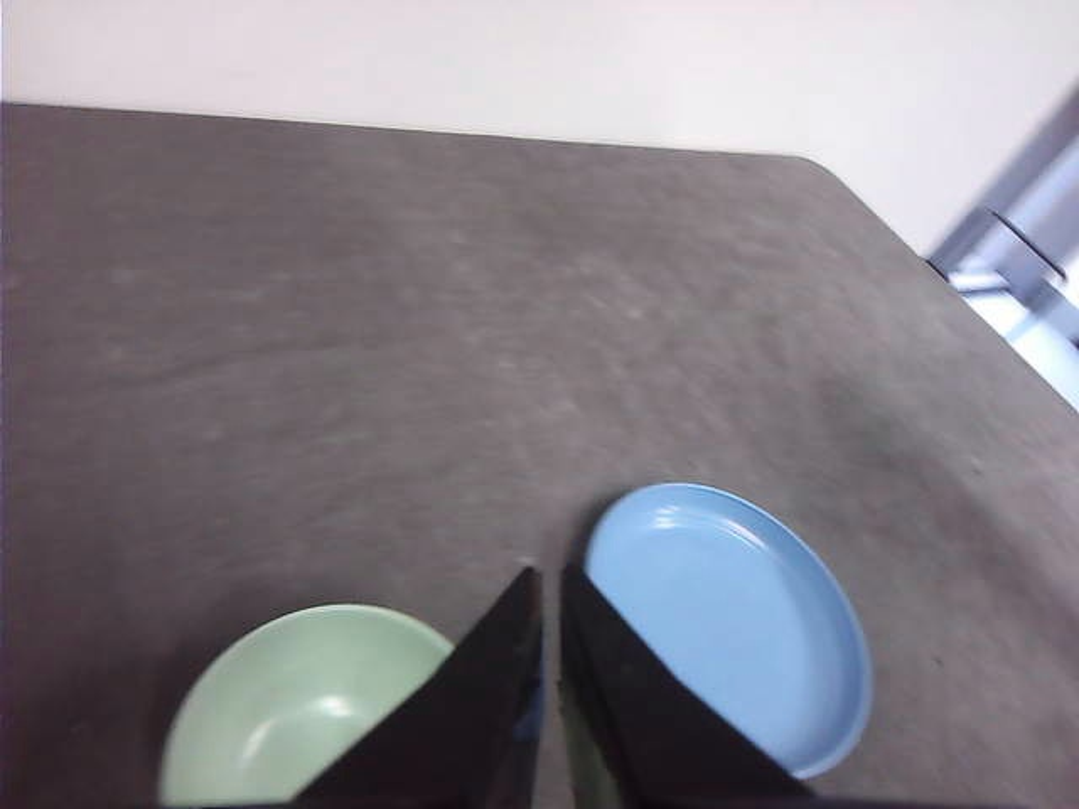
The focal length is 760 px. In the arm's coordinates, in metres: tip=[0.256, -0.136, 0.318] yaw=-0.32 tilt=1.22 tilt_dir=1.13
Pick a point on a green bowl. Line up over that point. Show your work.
Green bowl: pixel (305, 683)
Spot straight below the gripper: below the picture
Offset right in the picture ≈ -0.036 m
Offset up in the picture ≈ 0.120 m
Picture right, in the arm's axes = (cos(yaw), sin(yaw)) = (cos(-0.32), sin(-0.32)) = (0.949, -0.315)
Picture up, in the arm's axes = (-sin(yaw), cos(yaw)) = (0.315, 0.949)
Move = offset right * picture right + offset up * picture up = -0.036 * (0.949, -0.315) + 0.120 * (0.315, 0.949) = (0.004, 0.125) m
Target = tip + move = (0.256, -0.136) + (0.004, 0.125) = (0.260, -0.011) m
Distance to move = sqrt(0.004^2 + 0.125^2) = 0.125 m
Lined up to begin with (within 0.02 m)? 0.125 >= 0.02, so no
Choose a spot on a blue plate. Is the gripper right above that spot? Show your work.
Blue plate: pixel (729, 597)
Spot straight below the gripper: below the picture
Offset right in the picture ≈ 0.226 m
Offset up in the picture ≈ 0.236 m
Picture right, in the arm's axes = (cos(yaw), sin(yaw)) = (cos(-0.32), sin(-0.32)) = (0.949, -0.315)
Picture up, in the arm's axes = (-sin(yaw), cos(yaw)) = (0.315, 0.949)
Move = offset right * picture right + offset up * picture up = 0.226 * (0.949, -0.315) + 0.236 * (0.315, 0.949) = (0.289, 0.153) m
Target = tip + move = (0.256, -0.136) + (0.289, 0.153) = (0.545, 0.017) m
Distance to move = sqrt(0.289^2 + 0.153^2) = 0.327 m
Lined up (within 0.02 m)? 0.327 >= 0.02, so no
